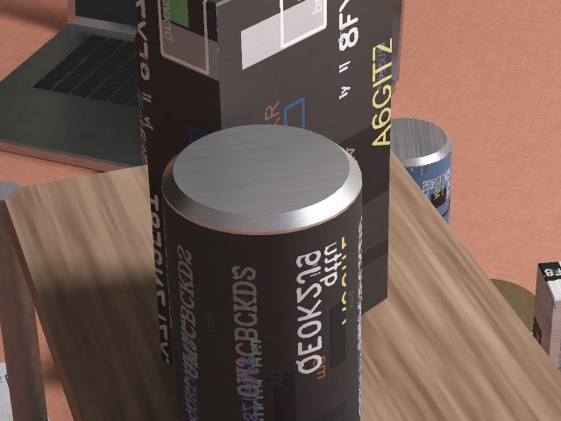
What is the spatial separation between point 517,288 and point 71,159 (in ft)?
1.37

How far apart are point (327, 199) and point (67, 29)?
1.10 m

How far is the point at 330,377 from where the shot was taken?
56.2cm

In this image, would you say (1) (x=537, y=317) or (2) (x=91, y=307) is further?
(1) (x=537, y=317)

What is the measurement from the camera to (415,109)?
1.47 metres

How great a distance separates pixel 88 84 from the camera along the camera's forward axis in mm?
1492

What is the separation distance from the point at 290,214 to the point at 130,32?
3.540ft

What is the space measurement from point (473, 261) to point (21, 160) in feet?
2.48

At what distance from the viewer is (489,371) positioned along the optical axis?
65.1 centimetres

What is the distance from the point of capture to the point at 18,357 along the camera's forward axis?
0.81 metres

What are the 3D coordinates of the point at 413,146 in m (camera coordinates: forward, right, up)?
(1.169, 0.093, 0.045)

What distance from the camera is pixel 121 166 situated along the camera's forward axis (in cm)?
137.4

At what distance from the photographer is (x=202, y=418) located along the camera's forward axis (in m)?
0.57

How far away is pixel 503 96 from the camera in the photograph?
4.875 feet

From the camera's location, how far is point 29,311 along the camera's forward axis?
0.80m

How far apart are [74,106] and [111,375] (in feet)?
2.72

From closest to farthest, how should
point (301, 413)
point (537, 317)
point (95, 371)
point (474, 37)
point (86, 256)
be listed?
point (301, 413) → point (95, 371) → point (86, 256) → point (537, 317) → point (474, 37)

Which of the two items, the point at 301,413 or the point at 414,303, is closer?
the point at 301,413

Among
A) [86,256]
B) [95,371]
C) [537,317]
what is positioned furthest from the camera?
[537,317]

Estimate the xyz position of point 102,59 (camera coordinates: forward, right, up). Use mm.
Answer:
(1534, -163, 139)

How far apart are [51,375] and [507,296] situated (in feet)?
1.05

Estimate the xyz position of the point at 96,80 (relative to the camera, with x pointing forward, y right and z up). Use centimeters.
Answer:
(149.9, -16.5, 11.7)

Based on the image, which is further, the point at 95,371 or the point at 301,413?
the point at 95,371
